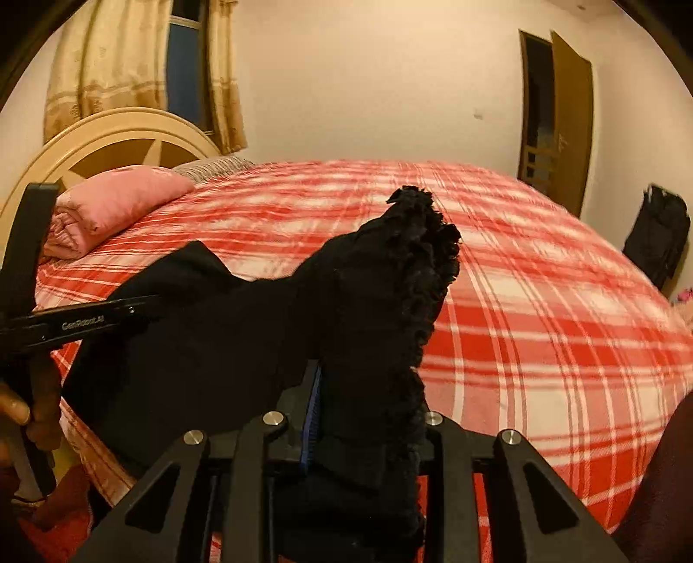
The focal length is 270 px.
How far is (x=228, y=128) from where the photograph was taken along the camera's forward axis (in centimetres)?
148.6

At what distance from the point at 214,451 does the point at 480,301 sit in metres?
0.268

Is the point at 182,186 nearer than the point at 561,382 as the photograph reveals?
No

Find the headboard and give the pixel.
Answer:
(108, 143)

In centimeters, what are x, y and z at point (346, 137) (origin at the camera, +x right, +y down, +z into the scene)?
(-2.2, -127.8, 184.7)

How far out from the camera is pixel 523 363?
18.8 cm

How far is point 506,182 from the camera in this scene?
2.945 feet

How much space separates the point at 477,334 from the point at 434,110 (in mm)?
2229

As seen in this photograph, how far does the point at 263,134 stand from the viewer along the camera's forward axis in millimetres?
1769

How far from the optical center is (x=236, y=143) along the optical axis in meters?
1.578

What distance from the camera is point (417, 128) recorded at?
1804mm

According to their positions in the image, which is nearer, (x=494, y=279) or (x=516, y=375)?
(x=516, y=375)

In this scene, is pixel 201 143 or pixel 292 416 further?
pixel 201 143

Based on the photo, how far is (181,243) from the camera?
428mm

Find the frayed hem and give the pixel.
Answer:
(420,243)

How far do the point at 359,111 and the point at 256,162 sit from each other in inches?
36.40

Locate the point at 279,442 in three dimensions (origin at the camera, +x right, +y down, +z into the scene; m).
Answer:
(-0.021, 0.043, 0.069)

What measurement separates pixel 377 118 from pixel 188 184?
62.73 inches

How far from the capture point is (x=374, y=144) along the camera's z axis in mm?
1888
